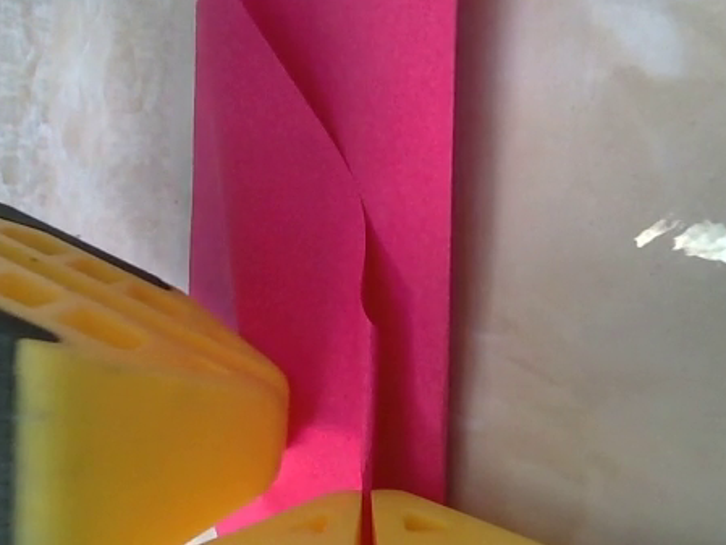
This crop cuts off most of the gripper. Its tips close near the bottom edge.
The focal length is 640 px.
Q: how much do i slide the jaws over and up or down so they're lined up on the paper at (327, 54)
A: left: 0.7 centimetres / up: 6.1 centimetres
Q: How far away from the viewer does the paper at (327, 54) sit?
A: 10.0 centimetres
